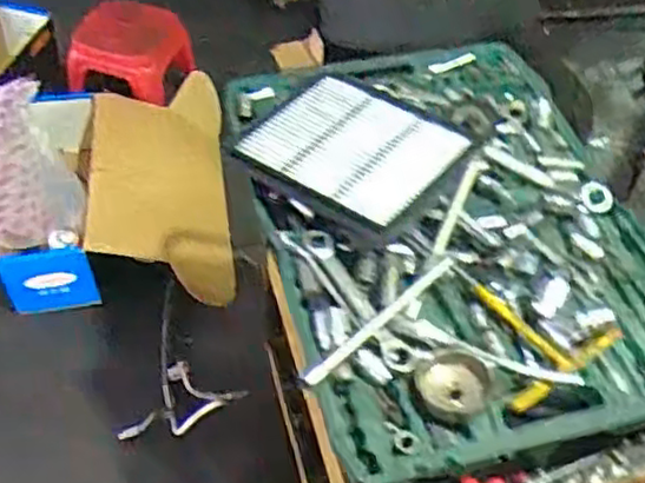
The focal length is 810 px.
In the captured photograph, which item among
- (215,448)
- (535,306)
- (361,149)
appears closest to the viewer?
(535,306)

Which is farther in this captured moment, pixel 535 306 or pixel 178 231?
pixel 178 231

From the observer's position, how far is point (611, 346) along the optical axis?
0.94m

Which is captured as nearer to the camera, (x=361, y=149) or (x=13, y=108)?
(x=361, y=149)

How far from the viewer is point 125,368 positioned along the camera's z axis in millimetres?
1888

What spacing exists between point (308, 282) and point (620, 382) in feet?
1.24

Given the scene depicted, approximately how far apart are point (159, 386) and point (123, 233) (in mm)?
367

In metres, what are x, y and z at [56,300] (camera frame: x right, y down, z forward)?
(-0.629, 0.140, 1.907)

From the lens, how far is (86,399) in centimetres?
188.0

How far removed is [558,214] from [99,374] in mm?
1226

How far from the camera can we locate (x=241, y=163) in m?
1.08

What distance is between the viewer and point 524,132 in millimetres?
1201

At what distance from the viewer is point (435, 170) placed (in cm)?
105.5

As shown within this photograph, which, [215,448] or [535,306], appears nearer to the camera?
[535,306]

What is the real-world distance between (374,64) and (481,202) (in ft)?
1.19

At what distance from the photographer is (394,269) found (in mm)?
985

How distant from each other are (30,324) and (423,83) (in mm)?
1185

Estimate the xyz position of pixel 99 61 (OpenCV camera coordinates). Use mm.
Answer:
(-640, -516, 2324)

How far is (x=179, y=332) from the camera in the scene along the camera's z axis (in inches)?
74.20

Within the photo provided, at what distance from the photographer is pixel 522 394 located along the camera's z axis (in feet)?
2.81

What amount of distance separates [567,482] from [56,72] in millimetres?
2186

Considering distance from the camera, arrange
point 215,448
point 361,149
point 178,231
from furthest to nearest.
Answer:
point 178,231, point 215,448, point 361,149

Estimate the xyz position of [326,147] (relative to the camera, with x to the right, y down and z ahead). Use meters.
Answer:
(0.005, -0.123, 1.069)
